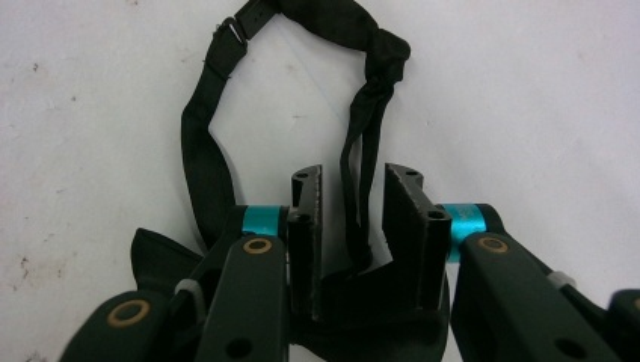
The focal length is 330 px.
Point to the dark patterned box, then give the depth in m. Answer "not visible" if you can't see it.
not visible
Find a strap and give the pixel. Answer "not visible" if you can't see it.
[198, 159]
